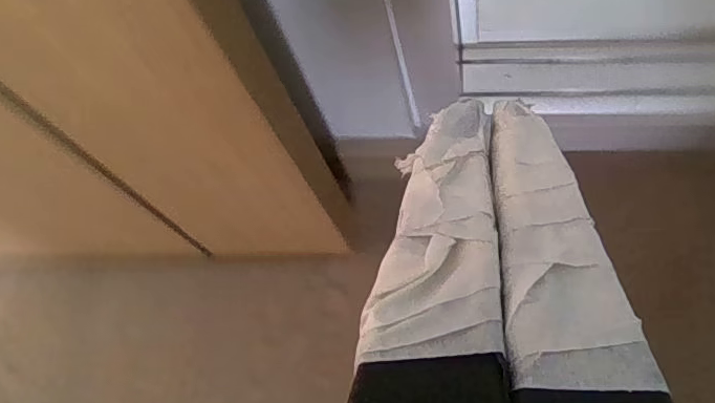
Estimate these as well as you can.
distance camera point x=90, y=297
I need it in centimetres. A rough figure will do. I'd say 75cm.
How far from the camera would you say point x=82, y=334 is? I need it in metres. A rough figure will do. Approximately 0.73m.
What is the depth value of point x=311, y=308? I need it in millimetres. That's 708mm.
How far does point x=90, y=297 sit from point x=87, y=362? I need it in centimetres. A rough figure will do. Roughly 7cm in a straight line.
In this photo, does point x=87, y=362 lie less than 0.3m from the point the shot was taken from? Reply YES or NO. NO
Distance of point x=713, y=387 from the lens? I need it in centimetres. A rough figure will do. 62cm from the camera.
